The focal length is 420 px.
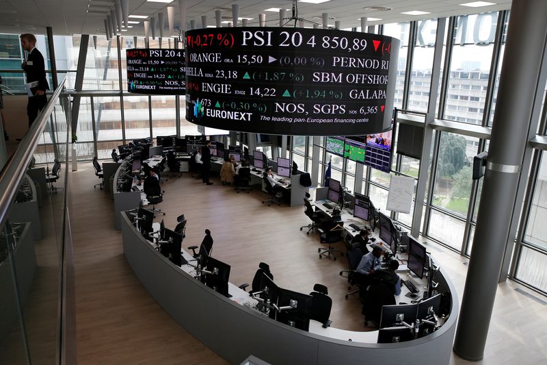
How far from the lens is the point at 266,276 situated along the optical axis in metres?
5.79

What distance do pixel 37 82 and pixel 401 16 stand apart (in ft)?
23.9

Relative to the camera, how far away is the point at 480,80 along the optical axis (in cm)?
916

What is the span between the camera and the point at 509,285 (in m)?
8.64

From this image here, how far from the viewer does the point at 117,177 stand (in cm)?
1208

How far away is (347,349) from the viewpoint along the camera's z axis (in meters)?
4.92

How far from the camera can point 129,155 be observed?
1467cm

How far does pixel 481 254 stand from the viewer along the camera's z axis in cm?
607

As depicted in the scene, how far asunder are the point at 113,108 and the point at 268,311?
50.3 ft

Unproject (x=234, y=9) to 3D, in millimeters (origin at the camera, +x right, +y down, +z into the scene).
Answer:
(-657, -2893, 7020)

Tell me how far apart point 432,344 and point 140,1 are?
282 inches

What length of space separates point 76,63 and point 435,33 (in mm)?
14456

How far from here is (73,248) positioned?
9172 mm

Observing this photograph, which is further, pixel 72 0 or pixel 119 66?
pixel 119 66

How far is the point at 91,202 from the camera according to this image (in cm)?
1292

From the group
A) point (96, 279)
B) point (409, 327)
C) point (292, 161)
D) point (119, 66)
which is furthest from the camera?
point (119, 66)

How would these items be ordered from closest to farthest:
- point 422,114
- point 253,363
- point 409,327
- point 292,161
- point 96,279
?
point 253,363
point 409,327
point 96,279
point 422,114
point 292,161

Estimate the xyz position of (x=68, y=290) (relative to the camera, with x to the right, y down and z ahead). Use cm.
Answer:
(-178, 93, 365)

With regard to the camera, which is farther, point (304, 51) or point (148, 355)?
point (148, 355)

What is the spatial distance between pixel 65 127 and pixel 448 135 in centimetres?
819

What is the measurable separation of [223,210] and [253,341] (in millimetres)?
6889

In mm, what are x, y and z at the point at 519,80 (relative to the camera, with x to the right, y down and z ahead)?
(3180, -1318, 5430)

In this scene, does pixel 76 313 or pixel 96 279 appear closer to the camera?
pixel 76 313
